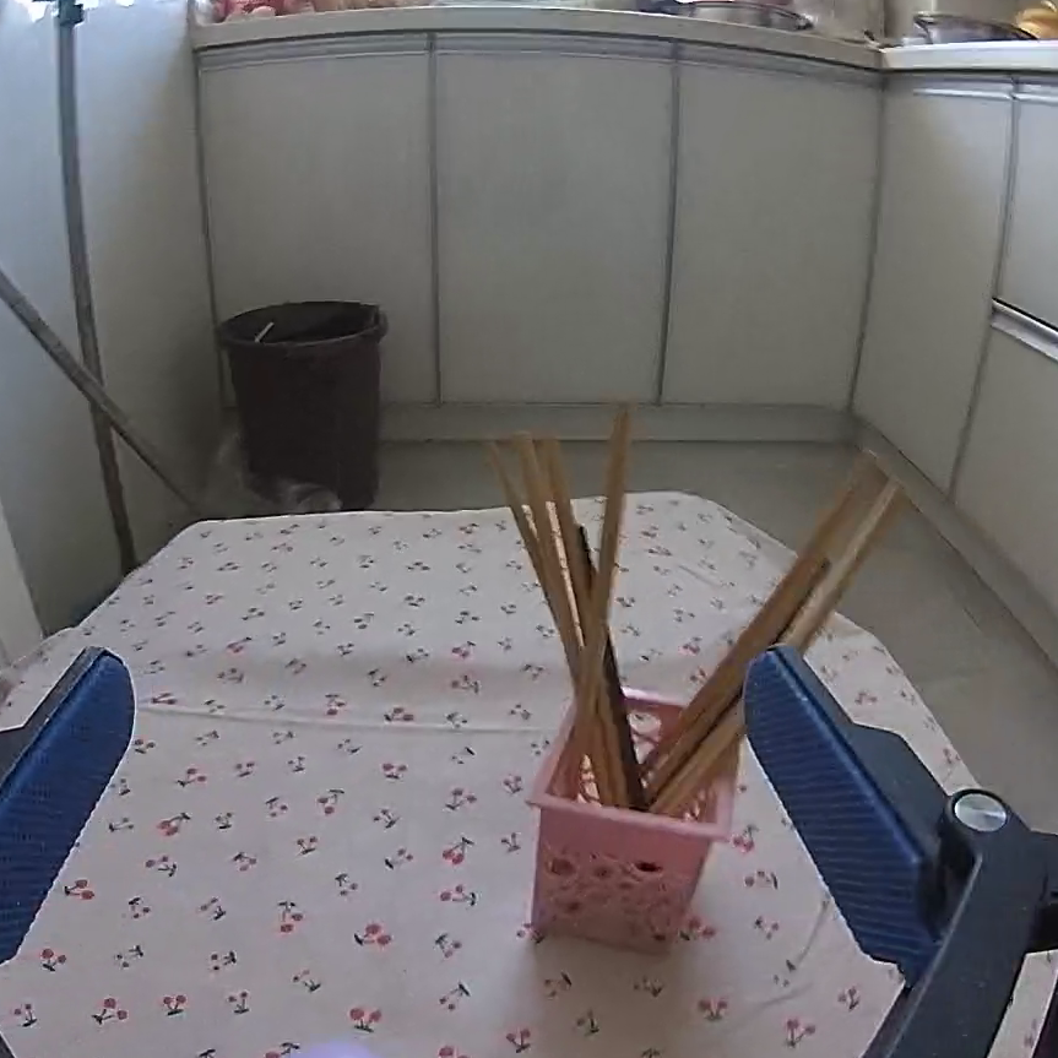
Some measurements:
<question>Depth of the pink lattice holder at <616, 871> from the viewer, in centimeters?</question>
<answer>About 26.5 cm from the camera.</answer>
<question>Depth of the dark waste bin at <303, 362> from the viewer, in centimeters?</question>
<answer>About 103.0 cm from the camera.</answer>
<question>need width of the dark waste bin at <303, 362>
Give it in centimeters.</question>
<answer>It's about 21.5 cm across.</answer>
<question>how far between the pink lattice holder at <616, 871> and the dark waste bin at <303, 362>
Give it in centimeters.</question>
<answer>Estimated: 85.8 cm.</answer>
